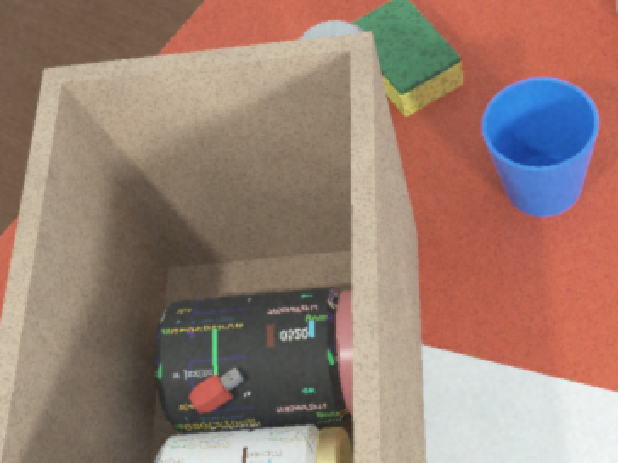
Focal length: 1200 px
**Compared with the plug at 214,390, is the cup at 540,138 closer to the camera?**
No

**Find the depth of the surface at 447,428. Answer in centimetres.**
Approx. 80 centimetres

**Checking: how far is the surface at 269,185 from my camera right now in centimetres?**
Approx. 82 centimetres

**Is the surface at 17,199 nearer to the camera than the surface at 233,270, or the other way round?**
The surface at 233,270

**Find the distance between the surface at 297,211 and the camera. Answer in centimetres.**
Approx. 84 centimetres

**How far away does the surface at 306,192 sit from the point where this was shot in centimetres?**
Approx. 82 centimetres

